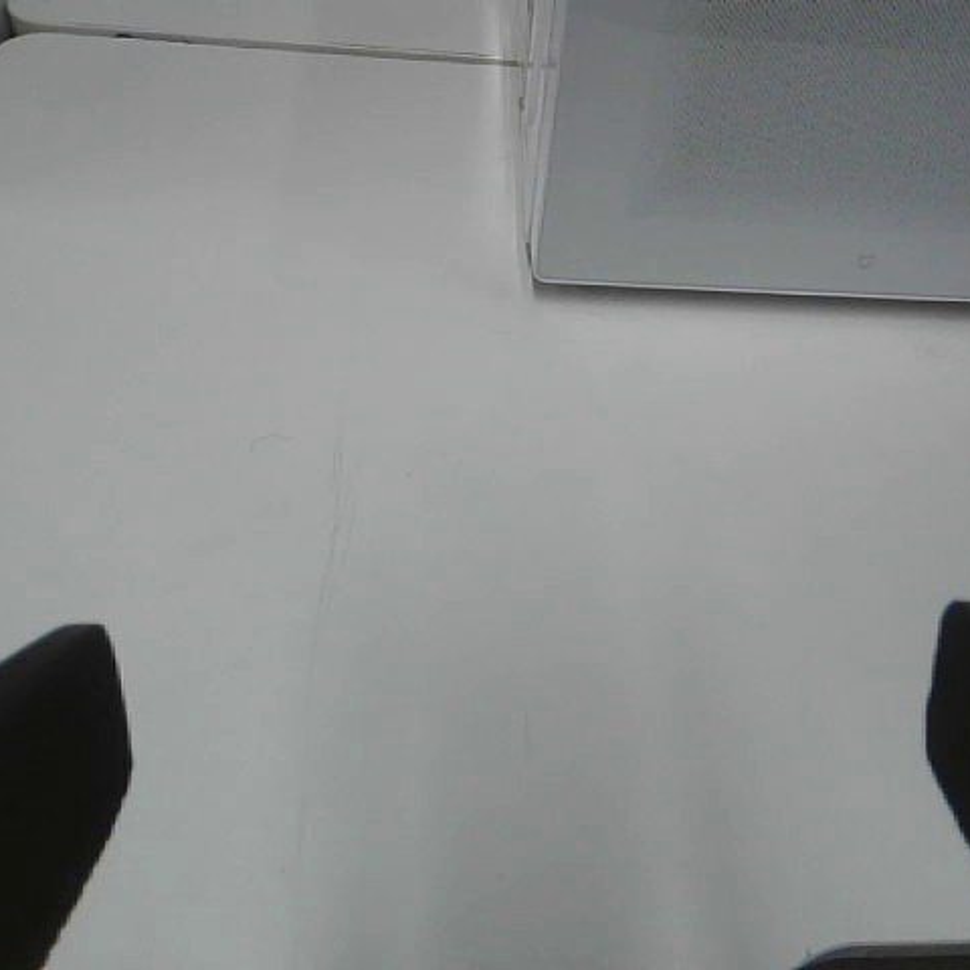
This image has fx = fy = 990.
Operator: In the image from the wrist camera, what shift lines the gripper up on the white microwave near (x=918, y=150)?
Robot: 18.5 cm right, then 3.2 cm up.
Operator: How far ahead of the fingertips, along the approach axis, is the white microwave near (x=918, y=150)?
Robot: 39.1 cm.
